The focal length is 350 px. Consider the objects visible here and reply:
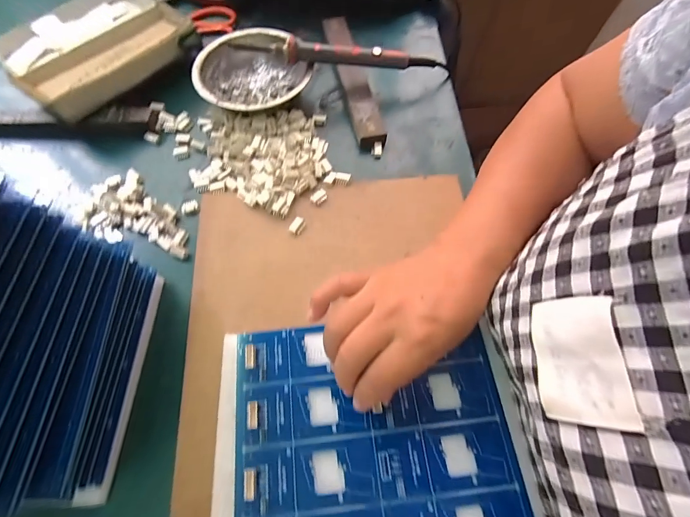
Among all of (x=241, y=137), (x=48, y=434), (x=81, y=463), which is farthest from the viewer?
(x=241, y=137)

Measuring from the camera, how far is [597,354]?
16.3 centimetres

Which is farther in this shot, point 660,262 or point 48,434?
point 48,434

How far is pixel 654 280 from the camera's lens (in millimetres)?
152

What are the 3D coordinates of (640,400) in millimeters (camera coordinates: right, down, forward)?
(124, 60, 149)

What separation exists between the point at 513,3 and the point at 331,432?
2.879 ft

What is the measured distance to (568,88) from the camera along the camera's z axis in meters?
0.284

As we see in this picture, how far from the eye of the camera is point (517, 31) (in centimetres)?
76.2

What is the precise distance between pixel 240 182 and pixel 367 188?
0.426 feet

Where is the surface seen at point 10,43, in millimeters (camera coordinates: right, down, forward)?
(-414, -265, 416)

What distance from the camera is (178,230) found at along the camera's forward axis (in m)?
0.328

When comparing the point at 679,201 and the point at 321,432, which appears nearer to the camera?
the point at 679,201

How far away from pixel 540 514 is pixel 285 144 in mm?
370

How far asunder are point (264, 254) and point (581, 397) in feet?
0.834

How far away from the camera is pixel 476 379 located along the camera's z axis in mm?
263

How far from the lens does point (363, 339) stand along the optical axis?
0.222 m

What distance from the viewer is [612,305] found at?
6.37 inches

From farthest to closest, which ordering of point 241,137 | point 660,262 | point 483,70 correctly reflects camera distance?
point 483,70 → point 241,137 → point 660,262

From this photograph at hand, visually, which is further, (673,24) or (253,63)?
(253,63)

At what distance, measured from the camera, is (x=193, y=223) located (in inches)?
13.32

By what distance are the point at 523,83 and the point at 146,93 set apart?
33.05 inches

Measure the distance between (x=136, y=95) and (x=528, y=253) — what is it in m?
0.428

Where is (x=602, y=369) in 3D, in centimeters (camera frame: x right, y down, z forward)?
(11.7, 5.0, 16.1)
